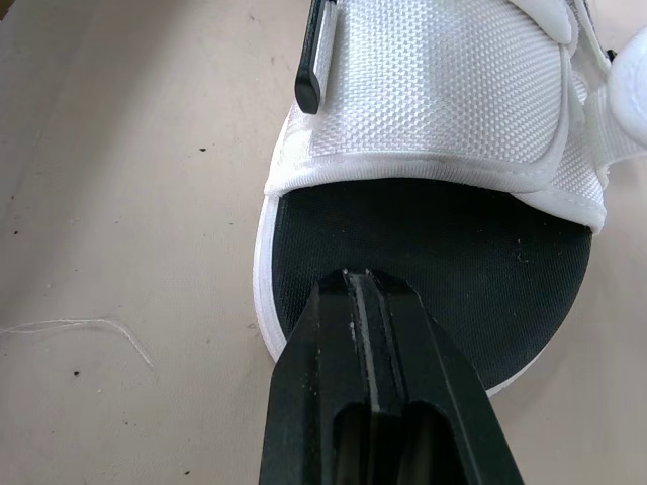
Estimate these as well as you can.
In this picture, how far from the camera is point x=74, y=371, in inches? 3.8 inches
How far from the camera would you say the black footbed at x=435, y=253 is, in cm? 10.4 centimeters
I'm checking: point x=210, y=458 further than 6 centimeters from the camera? yes
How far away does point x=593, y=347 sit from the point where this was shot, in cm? 12.2 centimeters
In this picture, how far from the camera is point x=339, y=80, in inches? 3.6 inches
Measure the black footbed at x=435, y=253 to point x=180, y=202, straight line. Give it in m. 0.074 meters
